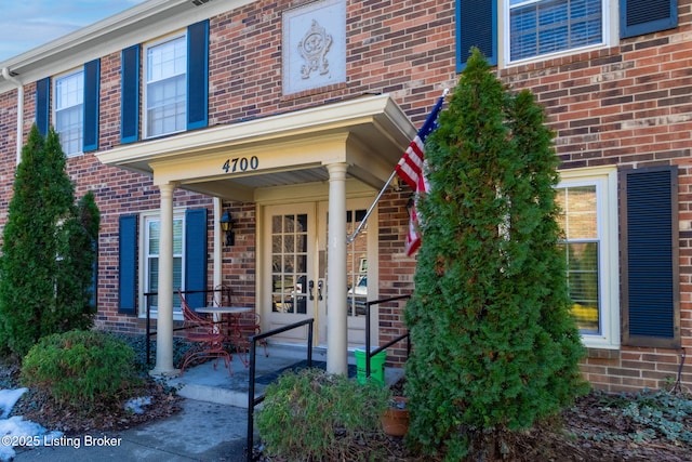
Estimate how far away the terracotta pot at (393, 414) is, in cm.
352.1
